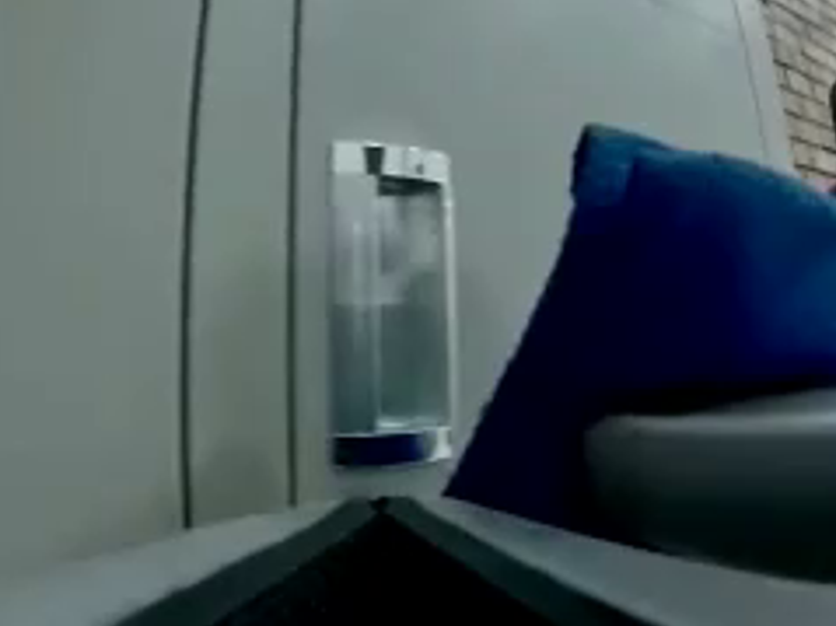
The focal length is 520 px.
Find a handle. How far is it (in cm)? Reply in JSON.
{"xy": [390, 302], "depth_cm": 17.2}
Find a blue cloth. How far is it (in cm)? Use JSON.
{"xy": [697, 316], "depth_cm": 8.4}
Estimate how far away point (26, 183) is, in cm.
13.9
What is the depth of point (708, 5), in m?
0.26
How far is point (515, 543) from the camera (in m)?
0.08
